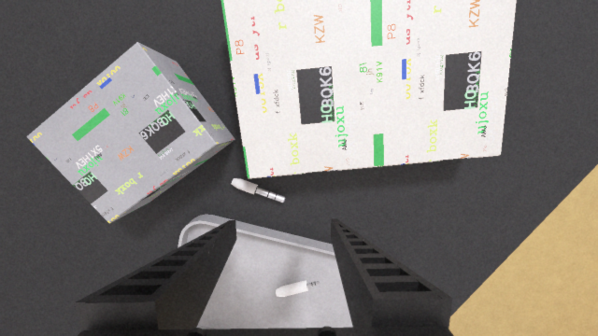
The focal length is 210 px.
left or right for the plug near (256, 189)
left
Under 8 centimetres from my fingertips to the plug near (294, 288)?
no
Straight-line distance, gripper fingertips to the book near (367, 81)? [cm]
12.3 centimetres
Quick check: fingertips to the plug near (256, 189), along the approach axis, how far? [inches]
2.8 inches
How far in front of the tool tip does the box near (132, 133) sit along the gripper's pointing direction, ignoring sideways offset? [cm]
2.7 centimetres
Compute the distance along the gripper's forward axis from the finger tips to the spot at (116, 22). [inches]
2.8 inches
